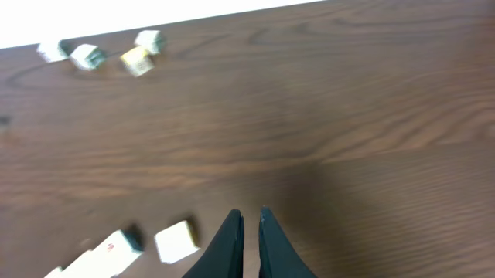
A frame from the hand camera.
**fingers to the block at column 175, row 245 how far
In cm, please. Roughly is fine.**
19 cm

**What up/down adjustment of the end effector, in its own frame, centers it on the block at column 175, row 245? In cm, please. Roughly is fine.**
down 14 cm

